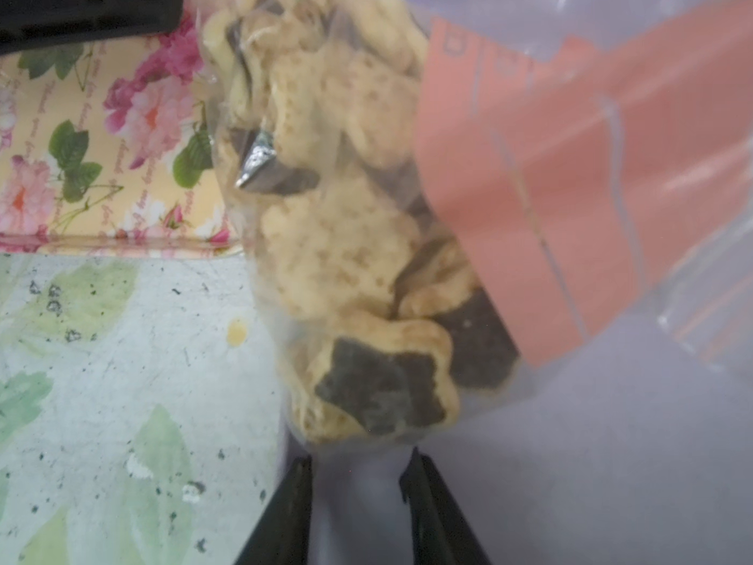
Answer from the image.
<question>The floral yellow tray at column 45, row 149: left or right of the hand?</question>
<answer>left</answer>
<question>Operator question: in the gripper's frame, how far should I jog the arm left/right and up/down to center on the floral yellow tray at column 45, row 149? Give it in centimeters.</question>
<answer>13.6 left / 6.1 up</answer>
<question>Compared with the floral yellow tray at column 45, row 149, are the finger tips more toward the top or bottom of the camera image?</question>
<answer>bottom</answer>
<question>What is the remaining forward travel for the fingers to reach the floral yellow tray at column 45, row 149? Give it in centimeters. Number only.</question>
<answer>9.5</answer>
